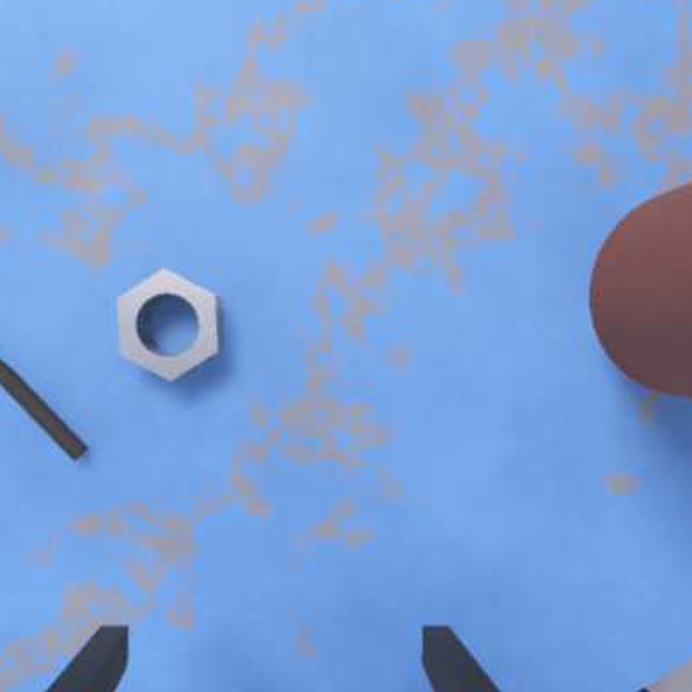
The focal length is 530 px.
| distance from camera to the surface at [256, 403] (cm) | 18.9 |
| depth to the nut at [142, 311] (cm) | 17.2 |
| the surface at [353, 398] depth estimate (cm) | 19.2 |
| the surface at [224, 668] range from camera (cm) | 19.1 |
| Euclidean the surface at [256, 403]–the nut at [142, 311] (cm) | 5.1 |
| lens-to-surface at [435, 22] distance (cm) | 19.1 |
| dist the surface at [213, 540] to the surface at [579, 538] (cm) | 13.6 |
